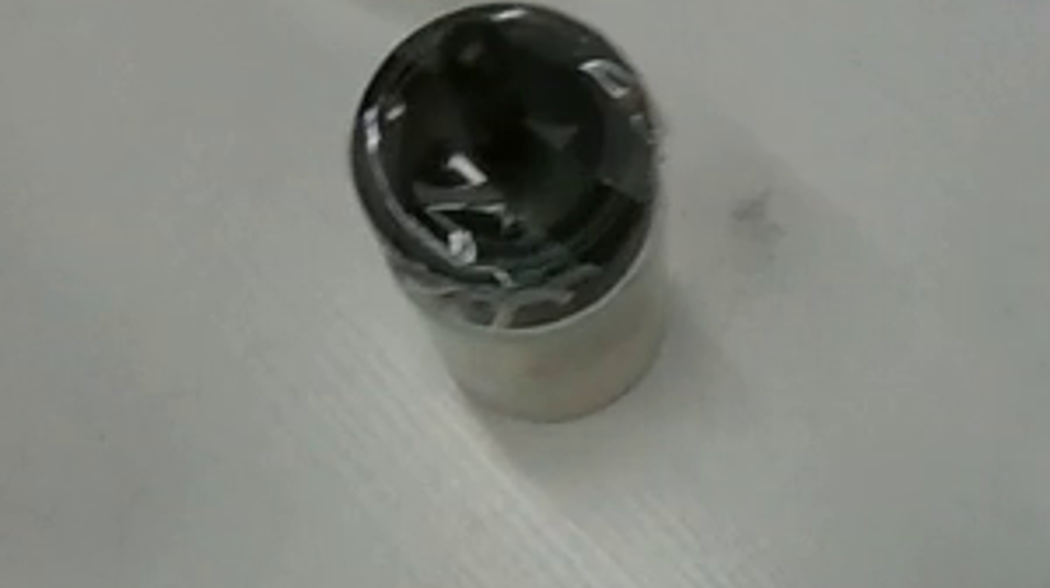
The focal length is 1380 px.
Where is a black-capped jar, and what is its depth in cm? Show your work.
Location: (512, 194)
Endpoints: (386, 268), (661, 154)
Apparent span = √((661 − 386)² + (268 − 154)²) = 298 px
True span ≈ 5.9 cm
Depth = focal length × true span / apparent span = 1380 × 5.9 / 298 = 27.3 cm
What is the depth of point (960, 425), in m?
0.37
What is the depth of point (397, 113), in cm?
27.4
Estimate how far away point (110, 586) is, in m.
0.37
